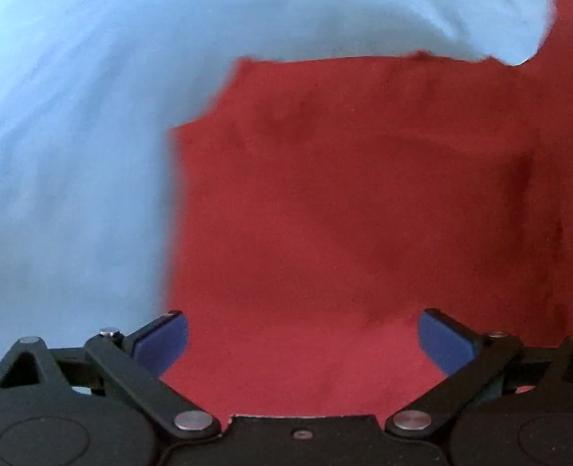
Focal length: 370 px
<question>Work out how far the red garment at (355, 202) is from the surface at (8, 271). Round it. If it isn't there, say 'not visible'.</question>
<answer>24 cm.</answer>
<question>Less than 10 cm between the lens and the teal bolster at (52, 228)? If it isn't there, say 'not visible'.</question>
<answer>not visible</answer>
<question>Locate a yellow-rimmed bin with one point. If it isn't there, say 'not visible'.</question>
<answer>not visible</answer>
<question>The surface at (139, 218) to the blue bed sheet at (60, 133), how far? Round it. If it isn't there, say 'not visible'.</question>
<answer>12 cm.</answer>
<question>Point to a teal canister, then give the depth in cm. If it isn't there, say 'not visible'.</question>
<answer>not visible</answer>
